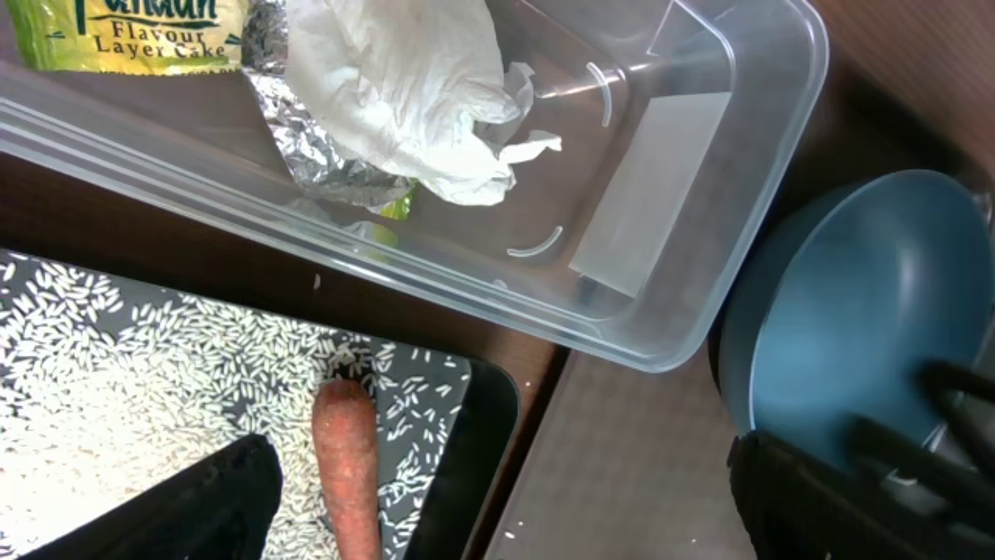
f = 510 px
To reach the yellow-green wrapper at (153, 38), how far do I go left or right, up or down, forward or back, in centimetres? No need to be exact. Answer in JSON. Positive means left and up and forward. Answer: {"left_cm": 12, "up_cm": 7, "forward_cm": 12}
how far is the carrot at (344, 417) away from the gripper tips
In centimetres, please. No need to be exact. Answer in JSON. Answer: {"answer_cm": 13}
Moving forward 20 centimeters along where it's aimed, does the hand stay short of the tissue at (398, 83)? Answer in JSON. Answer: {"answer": false}
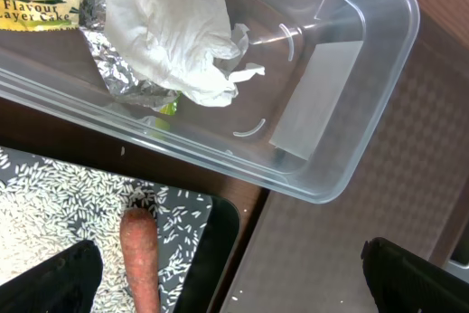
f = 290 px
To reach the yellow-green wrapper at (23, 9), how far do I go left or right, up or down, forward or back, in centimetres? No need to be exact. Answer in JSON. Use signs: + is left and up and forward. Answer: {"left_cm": 12, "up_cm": 7, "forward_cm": 12}
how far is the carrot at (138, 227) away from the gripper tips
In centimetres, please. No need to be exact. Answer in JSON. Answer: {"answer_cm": 13}
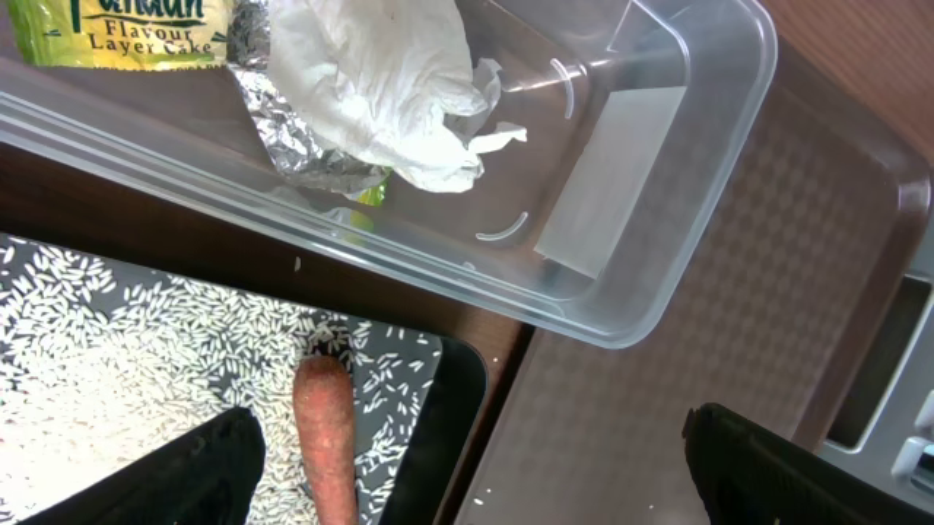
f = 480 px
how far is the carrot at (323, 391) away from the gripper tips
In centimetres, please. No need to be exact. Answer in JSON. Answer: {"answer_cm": 13}
